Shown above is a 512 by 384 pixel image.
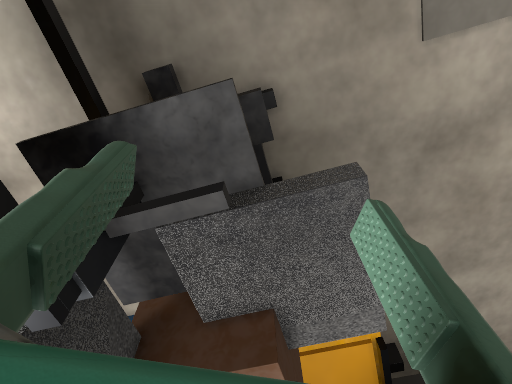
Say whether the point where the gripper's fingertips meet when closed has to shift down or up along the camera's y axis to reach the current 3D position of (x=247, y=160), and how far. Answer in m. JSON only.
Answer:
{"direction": "up", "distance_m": 0.076}

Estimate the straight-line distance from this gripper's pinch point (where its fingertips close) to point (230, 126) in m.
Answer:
0.593

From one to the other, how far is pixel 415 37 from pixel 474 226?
893 mm

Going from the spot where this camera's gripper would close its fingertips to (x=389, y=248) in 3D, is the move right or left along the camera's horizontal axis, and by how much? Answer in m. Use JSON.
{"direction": "right", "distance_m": 0.053}

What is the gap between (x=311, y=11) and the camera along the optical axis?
1.033m

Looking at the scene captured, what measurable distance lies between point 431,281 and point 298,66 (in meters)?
1.116

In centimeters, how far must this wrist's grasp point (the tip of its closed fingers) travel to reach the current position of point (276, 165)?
114.8

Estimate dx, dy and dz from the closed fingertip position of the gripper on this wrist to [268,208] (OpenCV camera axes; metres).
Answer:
(0.030, 0.037, 0.581)

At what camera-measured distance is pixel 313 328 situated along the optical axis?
920 mm

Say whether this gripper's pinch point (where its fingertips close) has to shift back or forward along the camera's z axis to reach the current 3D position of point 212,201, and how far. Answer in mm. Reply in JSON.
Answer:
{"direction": "forward", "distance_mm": 456}

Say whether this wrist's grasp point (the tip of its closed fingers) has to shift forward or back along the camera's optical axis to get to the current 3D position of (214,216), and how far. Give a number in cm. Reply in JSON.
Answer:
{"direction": "forward", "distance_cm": 58.9}

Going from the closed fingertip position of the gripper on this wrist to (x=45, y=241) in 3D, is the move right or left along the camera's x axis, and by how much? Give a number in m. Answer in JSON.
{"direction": "left", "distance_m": 0.048}

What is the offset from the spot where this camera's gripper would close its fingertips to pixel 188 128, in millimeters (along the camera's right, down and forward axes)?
(-150, -144, 573)

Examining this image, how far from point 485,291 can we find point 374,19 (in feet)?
4.780

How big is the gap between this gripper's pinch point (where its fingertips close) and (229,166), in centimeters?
62.4

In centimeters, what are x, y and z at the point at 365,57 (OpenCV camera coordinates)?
(37.8, -46.5, 110.1)

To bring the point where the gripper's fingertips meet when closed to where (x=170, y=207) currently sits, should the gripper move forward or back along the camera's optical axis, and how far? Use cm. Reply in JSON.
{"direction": "forward", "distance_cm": 46.0}

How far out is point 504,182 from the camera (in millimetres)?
1339

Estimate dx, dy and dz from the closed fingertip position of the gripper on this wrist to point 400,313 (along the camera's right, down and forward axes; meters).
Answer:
(0.051, 0.040, -0.039)

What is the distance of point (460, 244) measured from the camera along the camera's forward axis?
1.489m
